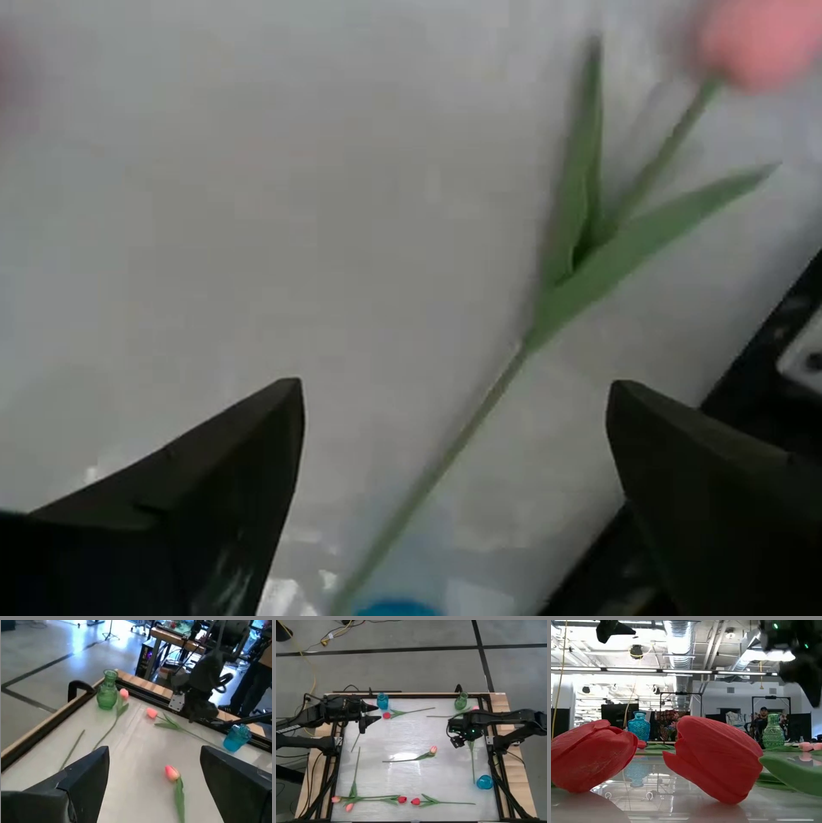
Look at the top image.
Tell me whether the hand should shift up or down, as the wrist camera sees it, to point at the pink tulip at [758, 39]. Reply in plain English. Direction: up.
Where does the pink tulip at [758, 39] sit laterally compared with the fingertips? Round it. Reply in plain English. Roughly 10 centimeters right for the pink tulip at [758, 39].
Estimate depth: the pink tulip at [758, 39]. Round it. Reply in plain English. 17 centimeters or so.
